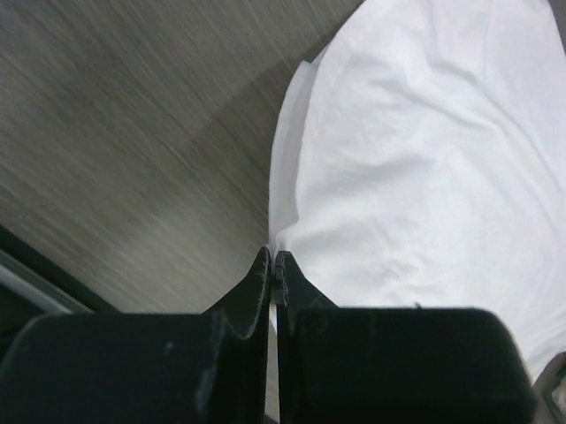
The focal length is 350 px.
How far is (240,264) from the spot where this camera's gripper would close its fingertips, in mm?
161

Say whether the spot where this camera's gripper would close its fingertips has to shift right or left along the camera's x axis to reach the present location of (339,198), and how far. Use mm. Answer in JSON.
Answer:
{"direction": "right", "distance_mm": 54}

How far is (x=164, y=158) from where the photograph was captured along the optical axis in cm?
25.8

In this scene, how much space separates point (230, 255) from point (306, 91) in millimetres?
151

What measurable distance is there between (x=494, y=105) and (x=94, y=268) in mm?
417

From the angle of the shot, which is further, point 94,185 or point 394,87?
point 394,87

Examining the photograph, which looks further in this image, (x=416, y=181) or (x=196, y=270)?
(x=416, y=181)

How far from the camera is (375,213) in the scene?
13.39 inches

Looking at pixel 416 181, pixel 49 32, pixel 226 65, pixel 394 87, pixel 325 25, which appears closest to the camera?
pixel 49 32

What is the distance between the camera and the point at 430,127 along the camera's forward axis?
34.4cm

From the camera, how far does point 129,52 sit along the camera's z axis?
0.232m

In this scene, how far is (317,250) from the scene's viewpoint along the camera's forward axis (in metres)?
0.321

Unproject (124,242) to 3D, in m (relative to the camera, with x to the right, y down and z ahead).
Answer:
(-0.121, 0.022, 0.262)

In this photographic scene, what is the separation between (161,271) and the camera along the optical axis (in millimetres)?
279

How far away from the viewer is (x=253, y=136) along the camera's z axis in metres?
0.280

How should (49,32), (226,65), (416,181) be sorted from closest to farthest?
(49,32), (226,65), (416,181)

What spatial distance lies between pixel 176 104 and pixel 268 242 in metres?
0.134

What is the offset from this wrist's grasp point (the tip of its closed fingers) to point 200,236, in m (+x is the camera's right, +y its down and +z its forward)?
(-0.065, 0.000, 0.134)

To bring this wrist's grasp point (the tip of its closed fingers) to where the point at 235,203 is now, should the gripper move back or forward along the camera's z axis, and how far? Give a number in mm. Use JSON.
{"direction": "forward", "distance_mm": 139}

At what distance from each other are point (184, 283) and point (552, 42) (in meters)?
0.465

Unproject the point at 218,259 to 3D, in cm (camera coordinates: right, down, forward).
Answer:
(-5.5, 3.8, 29.5)

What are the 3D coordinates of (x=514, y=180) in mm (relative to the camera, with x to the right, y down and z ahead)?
(278, -40, 414)

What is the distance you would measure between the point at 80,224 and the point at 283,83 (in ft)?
0.613

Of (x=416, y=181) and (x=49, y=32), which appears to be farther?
(x=416, y=181)

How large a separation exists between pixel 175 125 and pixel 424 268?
11.79 inches

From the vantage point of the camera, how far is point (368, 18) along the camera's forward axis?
288 mm

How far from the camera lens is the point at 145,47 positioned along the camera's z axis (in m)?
0.235
